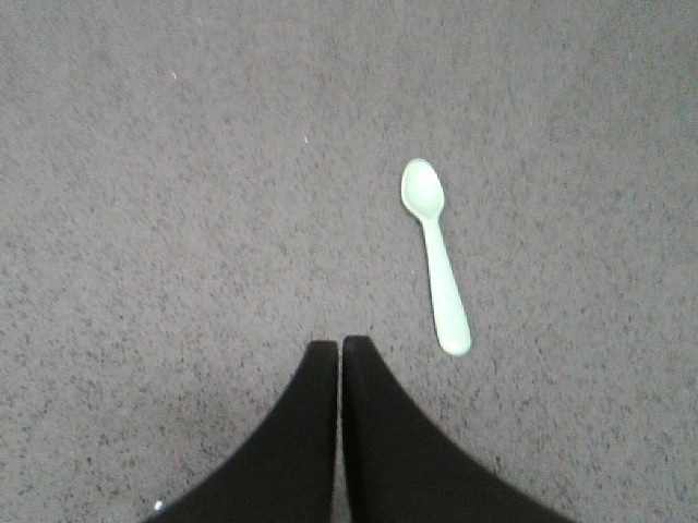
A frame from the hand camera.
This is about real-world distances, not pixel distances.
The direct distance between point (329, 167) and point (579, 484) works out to 10.9 inches.
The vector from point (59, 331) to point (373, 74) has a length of 13.0 inches.
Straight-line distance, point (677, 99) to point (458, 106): 8.2 inches.
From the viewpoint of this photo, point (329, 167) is 17.1 inches away.
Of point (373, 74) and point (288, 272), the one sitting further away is point (373, 74).
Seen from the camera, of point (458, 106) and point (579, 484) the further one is point (458, 106).
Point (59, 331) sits 13.9 inches from the camera.
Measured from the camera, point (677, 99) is 19.7 inches away.
